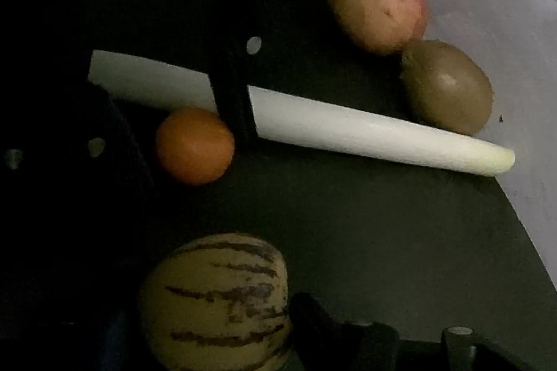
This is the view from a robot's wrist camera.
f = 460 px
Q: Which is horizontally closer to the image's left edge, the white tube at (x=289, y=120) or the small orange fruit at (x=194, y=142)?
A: the small orange fruit
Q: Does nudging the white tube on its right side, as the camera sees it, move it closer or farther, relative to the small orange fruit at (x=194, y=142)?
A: closer
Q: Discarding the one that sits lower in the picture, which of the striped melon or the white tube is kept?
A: the white tube
